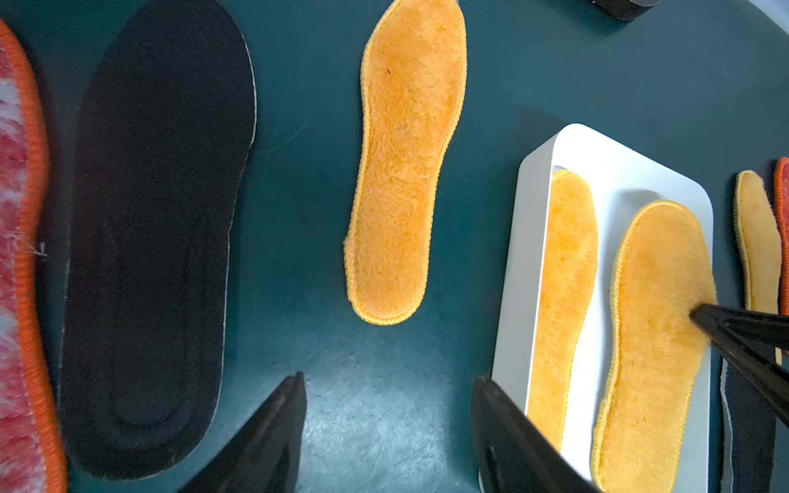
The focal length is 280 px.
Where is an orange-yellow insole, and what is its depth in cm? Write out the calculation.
Pixel: (664, 281)
Edges: (613, 344), (703, 354)
Span in the image = sqrt((703 - 613)^2 + (354 - 344)^2) = 91 px
Physical span: about 7.5 cm
Depth = focal length * physical span / span in the image = 280 * 7.5 / 91 = 23.1 cm
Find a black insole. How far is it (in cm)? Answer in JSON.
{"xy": [165, 132], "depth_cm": 14.7}
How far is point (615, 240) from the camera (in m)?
0.25
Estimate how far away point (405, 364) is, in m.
0.18
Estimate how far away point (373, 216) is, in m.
0.18
